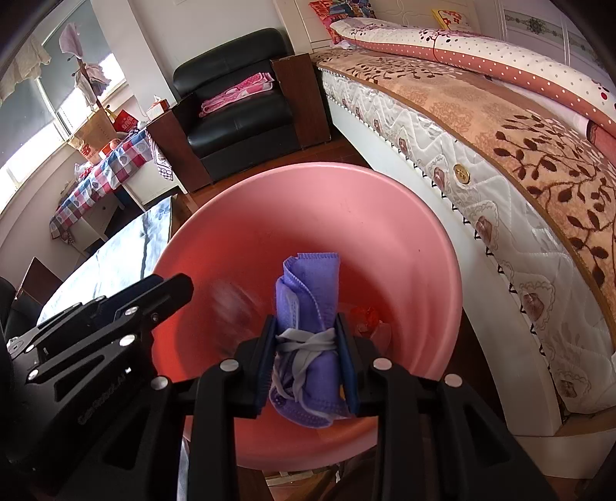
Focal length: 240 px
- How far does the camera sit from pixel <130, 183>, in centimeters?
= 116.2
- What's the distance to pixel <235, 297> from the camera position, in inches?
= 9.7
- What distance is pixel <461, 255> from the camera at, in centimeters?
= 43.1
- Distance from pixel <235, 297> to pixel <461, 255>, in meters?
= 0.452
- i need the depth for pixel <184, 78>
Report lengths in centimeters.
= 108.1
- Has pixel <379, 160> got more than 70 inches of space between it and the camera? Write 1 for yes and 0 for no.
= 0
